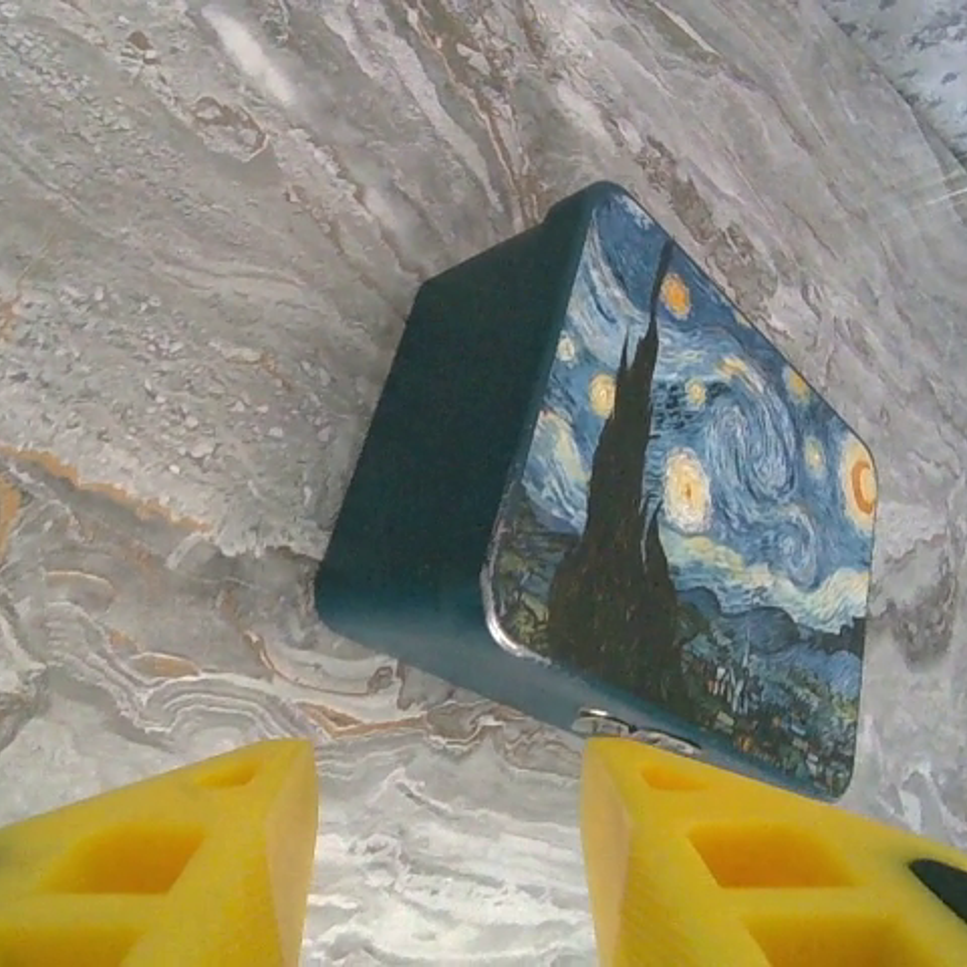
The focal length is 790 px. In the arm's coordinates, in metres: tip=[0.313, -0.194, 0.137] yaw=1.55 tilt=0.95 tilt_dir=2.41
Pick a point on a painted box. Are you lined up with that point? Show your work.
Painted box: pixel (609, 514)
Spot straight below the gripper: (87, 712)
Error right in the picture ≈ 0.092 m
Error up in the picture ≈ 0.047 m
Picture right, in the arm's axes = (cos(yaw), sin(yaw)) = (cos(1.55), sin(1.55)) = (0.021, 1.000)
Picture up, in the arm's axes = (-sin(yaw), cos(yaw)) = (-1.000, 0.021)
Move = error right × picture right + error up × picture up = 0.092 × (0.021, 1.000) + 0.047 × (-1.000, 0.021) = (-0.045, 0.093) m
Target = tip + move = (0.313, -0.194) + (-0.045, 0.093) = (0.268, -0.101) m
Length of the move = √((-0.045)² + 0.093²) = 0.103 m
Lined up (within 0.02 m)? 0.103 ≥ 0.02, so no
